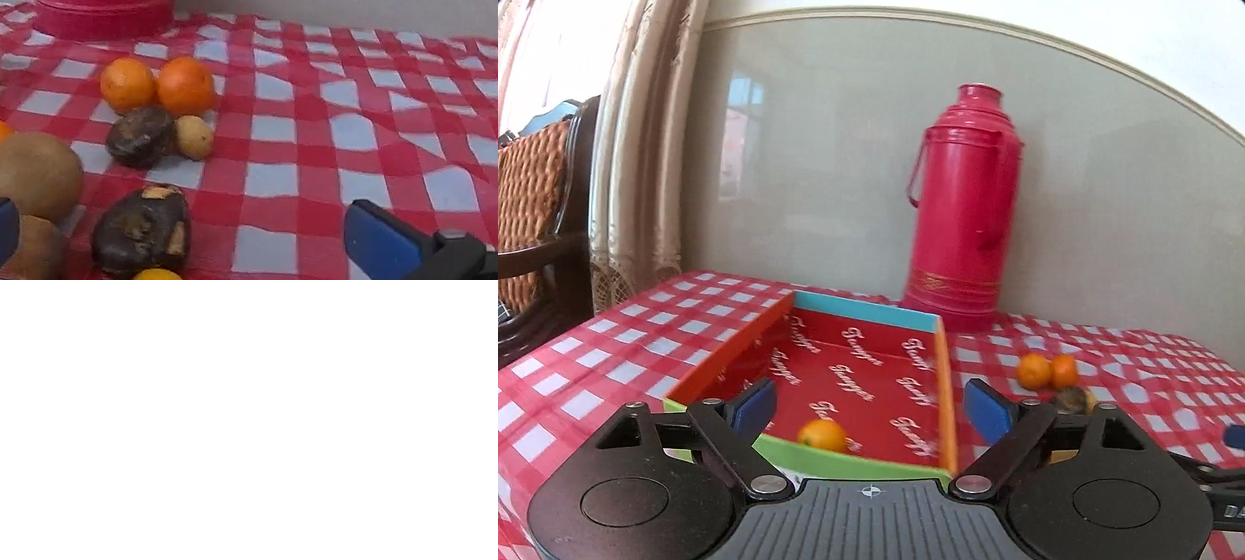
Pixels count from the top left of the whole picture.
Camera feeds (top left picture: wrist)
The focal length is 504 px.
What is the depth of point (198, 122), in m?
0.276
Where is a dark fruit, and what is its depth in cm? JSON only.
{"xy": [144, 231], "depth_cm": 19.0}
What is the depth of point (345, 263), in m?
0.203
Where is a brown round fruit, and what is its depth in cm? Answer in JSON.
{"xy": [28, 177], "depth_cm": 20.1}
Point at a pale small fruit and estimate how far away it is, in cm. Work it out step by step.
Pixel: (194, 136)
Edges: (194, 116), (194, 160)
Span in the image = 160 - 116 = 44 px
Actual span ~ 2.4 cm
Distance = focal length * actual span / span in the image = 504 * 2.4 / 44 = 27.5 cm
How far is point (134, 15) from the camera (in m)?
0.445
